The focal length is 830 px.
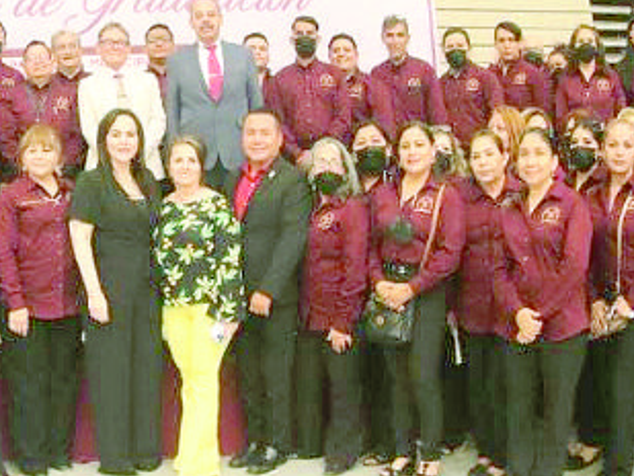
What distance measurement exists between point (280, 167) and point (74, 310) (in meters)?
1.02

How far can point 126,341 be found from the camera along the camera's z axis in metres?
3.32

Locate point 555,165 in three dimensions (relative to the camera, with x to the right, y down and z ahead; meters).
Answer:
(0.79, -0.28, 3.39)

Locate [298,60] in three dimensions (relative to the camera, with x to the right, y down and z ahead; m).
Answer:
(-0.13, -1.02, 4.90)

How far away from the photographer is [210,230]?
3310mm

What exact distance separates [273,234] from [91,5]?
2.72 metres

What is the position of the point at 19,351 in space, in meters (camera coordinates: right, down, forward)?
(-1.19, 0.47, 3.26)

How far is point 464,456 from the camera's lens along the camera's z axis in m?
3.97

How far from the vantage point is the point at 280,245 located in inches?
135

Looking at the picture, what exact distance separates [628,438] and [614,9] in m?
7.19

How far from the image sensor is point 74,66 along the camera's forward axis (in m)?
4.11

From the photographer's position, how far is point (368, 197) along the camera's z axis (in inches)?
141

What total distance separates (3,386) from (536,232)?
6.94 feet

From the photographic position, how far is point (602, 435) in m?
3.95

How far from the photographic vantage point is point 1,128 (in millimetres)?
4098

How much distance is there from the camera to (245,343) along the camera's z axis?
3617 millimetres
